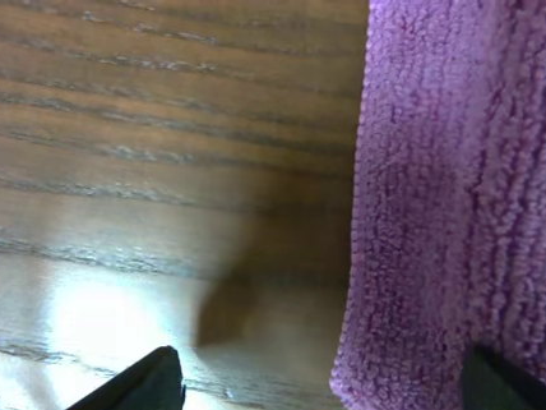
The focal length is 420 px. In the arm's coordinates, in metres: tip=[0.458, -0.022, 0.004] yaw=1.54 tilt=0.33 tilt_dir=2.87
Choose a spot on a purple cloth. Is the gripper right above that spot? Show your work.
Purple cloth: at (540, 230)
Where the gripper would land: (312, 357)
Gap right in the picture ~ 0.045 m
Gap up in the picture ~ 0.035 m
Picture right, in the arm's axes = (cos(yaw), sin(yaw)) = (cos(1.54), sin(1.54)) = (0.031, 1.000)
Picture up, in the arm's axes = (-sin(yaw), cos(yaw)) = (-1.000, 0.031)
Move = gap right * picture right + gap up * picture up = 0.045 * (0.031, 1.000) + 0.035 * (-1.000, 0.031) = (-0.034, 0.046) m
Target = tip + move = (0.458, -0.022) + (-0.034, 0.046) = (0.424, 0.024) m
Length of the move = sqrt((-0.034)**2 + 0.046**2) = 0.057 m
Lined up (within 0.02 m)? 0.057 >= 0.02, so no
